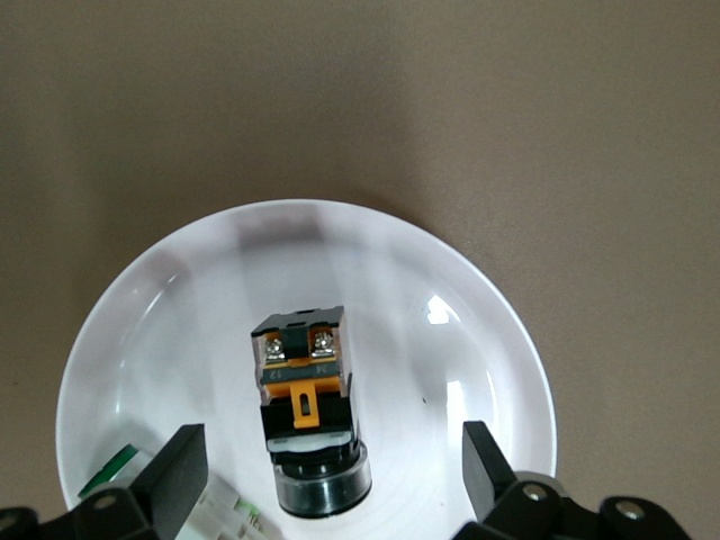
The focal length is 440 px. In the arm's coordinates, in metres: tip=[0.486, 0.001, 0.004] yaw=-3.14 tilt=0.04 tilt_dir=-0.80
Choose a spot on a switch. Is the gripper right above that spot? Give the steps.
Switch: pixel (303, 394)
Going straight down, the gripper lands at: (333, 430)
Gap right in the picture ≈ -0.008 m
Gap up in the picture ≈ 0.023 m
Picture right, in the arm's axes = (cos(yaw), sin(yaw)) = (cos(-3.14), sin(-3.14)) = (-1.000, -0.002)
Picture up, in the arm's axes = (-sin(yaw), cos(yaw)) = (0.002, -1.000)
Move = gap right × picture right + gap up × picture up = -0.008 × (-1.000, -0.002) + 0.023 × (0.002, -1.000) = (0.008, -0.023) m
Goal = tip + move = (0.486, 0.001) + (0.008, -0.023) = (0.494, -0.022) m
Distance to move = √(0.008² + (-0.023)²) = 0.024 m
Lined up (within 0.02 m)? 0.024 ≥ 0.02, so no
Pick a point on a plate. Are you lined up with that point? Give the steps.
Plate: pixel (450, 293)
Going straight down, the gripper lands at: (333, 430)
Gap right in the picture ≈ 0.044 m
Gap up in the picture ≈ 0.051 m
Picture right, in the arm's axes = (cos(yaw), sin(yaw)) = (cos(-3.14), sin(-3.14)) = (-1.000, -0.002)
Picture up, in the arm's axes = (-sin(yaw), cos(yaw)) = (0.002, -1.000)
Move = gap right × picture right + gap up × picture up = 0.044 × (-1.000, -0.002) + 0.051 × (0.002, -1.000) = (-0.044, -0.051) m
Goal = tip + move = (0.486, 0.001) + (-0.044, -0.051) = (0.442, -0.050) m
Distance to move = √((-0.044)² + (-0.051)²) = 0.067 m
Lined up (within 0.02 m)? 0.067 ≥ 0.02, so no
